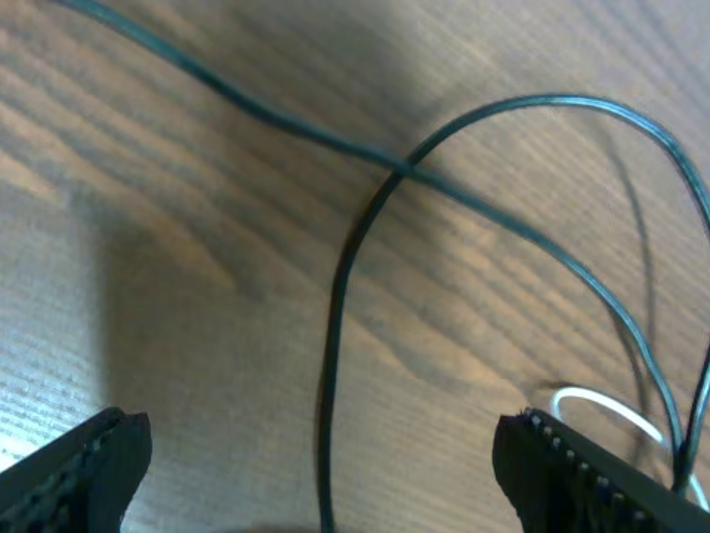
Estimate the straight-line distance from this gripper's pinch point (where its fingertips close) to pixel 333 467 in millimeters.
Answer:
89

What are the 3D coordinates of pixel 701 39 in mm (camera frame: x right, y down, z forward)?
(192, -126, 276)

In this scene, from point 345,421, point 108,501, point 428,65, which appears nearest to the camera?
point 108,501

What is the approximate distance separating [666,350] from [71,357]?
26.6 centimetres

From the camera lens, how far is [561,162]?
0.23 m

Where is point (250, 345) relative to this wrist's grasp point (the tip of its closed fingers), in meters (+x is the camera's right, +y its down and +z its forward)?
(-0.030, -0.006, 0.071)

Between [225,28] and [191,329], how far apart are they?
0.11 m

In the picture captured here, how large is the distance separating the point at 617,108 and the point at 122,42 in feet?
0.75

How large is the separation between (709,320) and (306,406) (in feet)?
0.74

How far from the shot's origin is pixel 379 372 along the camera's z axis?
184 millimetres

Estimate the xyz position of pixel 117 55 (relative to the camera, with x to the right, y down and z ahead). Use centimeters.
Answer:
(-7.9, -7.0, 15.3)

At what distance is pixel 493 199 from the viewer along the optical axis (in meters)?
0.21

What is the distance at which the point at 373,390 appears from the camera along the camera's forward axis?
183mm

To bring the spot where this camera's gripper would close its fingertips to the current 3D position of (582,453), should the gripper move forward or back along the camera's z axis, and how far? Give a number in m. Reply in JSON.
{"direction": "back", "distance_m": 0.019}

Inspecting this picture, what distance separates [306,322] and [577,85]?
17.5 cm

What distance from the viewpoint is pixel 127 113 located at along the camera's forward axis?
0.15m

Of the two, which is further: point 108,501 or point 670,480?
point 670,480

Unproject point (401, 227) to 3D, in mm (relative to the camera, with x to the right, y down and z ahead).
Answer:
(18, -16, 192)

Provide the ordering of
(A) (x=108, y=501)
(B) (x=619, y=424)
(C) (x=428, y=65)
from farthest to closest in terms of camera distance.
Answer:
(B) (x=619, y=424)
(C) (x=428, y=65)
(A) (x=108, y=501)

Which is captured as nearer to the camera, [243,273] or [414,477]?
[243,273]

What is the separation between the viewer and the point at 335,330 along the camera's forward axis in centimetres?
17.8

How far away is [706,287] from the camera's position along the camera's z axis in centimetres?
26.4

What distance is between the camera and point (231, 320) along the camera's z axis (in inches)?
6.42

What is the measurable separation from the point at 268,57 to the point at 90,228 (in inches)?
3.45

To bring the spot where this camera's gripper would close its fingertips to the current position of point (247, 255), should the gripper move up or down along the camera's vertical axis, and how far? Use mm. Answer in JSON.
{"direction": "up", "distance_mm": 38}

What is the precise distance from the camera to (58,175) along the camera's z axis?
0.14 meters

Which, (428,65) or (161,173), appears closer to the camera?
(161,173)
